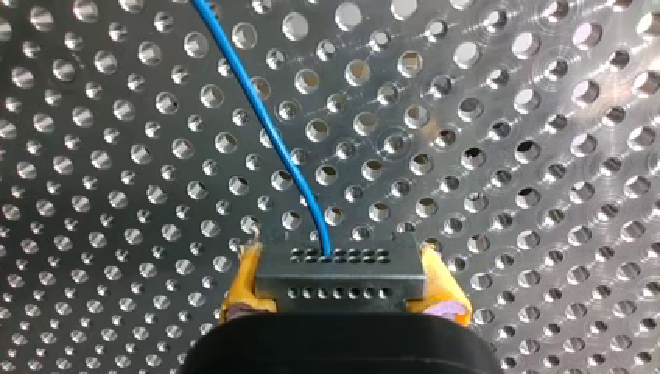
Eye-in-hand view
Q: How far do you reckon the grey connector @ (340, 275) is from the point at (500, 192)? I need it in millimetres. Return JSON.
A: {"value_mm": 106}
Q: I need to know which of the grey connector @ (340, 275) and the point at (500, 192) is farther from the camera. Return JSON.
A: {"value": "point at (500, 192)"}
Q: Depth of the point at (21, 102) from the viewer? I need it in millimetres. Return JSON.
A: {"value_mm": 204}
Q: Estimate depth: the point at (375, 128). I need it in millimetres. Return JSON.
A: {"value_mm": 187}
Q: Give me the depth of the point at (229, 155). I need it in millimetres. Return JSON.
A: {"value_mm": 201}
